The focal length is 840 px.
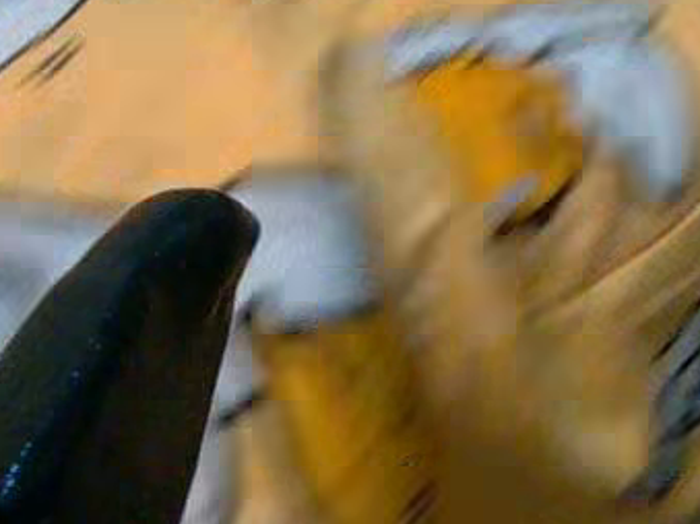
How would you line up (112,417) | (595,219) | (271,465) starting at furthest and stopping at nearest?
(595,219) → (271,465) → (112,417)

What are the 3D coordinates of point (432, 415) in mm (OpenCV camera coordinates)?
(36, 65, 365)

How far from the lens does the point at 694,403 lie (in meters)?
0.503

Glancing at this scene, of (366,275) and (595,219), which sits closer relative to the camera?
(366,275)

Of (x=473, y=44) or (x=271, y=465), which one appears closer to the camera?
(x=271, y=465)

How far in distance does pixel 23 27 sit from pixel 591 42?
31.2 cm

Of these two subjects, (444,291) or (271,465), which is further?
(444,291)

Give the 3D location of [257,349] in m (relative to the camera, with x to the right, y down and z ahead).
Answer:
(-0.032, 0.030, 0.307)

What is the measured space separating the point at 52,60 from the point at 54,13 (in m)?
0.047

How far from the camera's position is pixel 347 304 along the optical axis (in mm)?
320

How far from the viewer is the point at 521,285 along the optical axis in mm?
422

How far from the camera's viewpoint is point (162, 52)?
0.397 meters

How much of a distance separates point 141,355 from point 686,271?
0.428 metres

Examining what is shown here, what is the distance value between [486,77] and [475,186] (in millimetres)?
73

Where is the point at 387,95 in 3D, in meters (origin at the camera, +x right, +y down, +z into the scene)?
(0.017, -0.076, 0.380)

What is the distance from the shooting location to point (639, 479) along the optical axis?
1.487 feet

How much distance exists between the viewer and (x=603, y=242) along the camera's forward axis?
432 millimetres

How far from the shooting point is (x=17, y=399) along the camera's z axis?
0.068 m

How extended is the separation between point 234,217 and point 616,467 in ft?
1.225

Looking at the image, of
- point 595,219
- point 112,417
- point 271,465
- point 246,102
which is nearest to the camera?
point 112,417

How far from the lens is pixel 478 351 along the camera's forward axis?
1.216ft

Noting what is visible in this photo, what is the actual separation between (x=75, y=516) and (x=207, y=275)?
31 millimetres

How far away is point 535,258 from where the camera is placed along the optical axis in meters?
0.425
